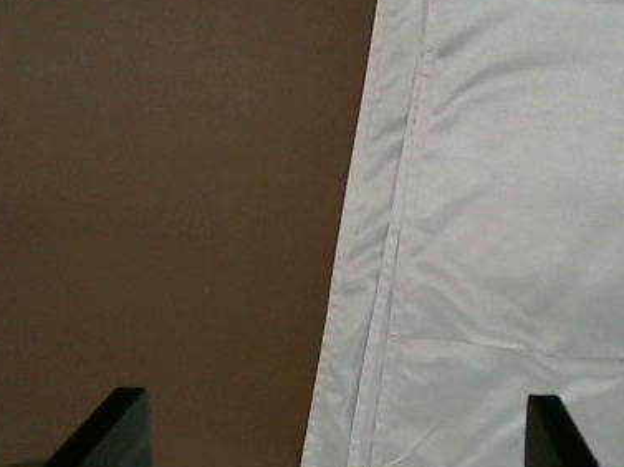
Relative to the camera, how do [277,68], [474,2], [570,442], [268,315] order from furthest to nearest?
1. [268,315]
2. [277,68]
3. [474,2]
4. [570,442]

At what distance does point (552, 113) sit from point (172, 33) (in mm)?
346

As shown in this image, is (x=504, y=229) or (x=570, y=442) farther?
(x=504, y=229)

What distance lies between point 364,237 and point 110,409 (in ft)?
1.47

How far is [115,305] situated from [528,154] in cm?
40.6

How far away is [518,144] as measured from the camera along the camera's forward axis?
0.55 meters

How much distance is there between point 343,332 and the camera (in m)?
0.60

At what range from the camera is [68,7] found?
58.6 cm

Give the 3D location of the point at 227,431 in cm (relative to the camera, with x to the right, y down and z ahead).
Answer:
(-7.8, 18.6, 63.6)

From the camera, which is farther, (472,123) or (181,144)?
(181,144)

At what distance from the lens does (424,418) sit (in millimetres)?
606

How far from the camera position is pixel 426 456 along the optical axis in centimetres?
61.2

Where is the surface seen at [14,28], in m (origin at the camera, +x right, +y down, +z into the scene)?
(-0.269, -0.186, 0.596)

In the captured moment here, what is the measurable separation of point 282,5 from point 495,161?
235 mm

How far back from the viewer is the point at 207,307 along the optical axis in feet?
2.02

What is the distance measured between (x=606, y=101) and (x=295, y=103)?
0.28 meters

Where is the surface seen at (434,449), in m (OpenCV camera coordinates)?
(0.116, 0.202, 0.610)

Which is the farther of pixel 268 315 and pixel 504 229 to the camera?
pixel 268 315

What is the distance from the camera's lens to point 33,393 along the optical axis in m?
0.65

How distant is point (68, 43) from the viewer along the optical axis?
0.59 m

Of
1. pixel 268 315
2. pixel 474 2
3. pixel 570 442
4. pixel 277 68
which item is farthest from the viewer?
pixel 268 315

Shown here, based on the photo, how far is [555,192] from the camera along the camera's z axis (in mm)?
554

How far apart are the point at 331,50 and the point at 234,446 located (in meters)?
0.38
